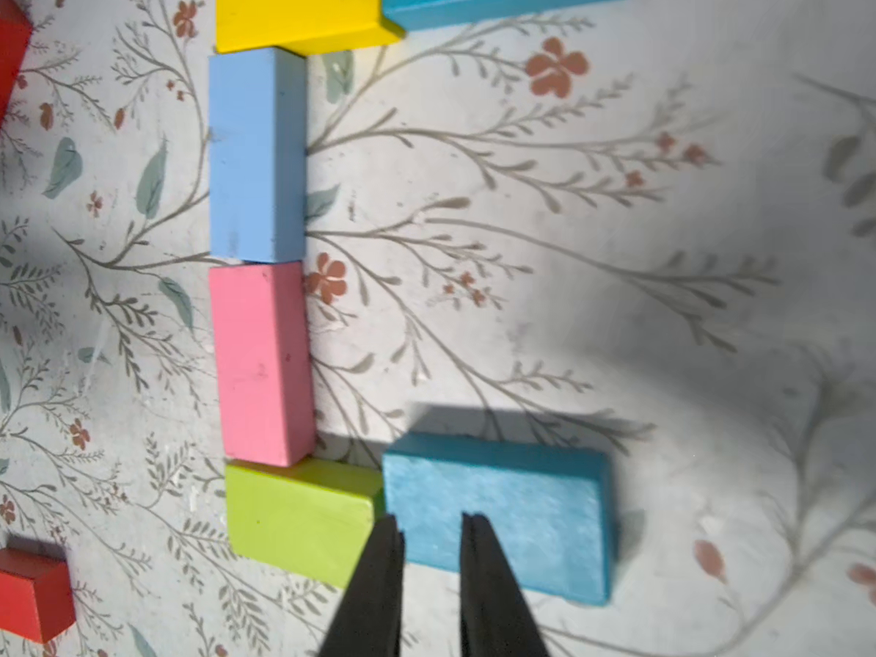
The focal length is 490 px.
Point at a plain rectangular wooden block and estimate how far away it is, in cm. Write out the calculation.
Pixel: (253, 81)
Edges: (210, 155), (305, 155)
Size in the image = 305 − 210 = 95 px
Actual size ≈ 3.1 cm
Distance = focal length × actual size / size in the image = 490 × 3.1 / 95 = 16.0 cm
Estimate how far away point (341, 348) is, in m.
0.162
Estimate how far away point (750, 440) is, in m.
0.113
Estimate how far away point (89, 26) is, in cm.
20.6
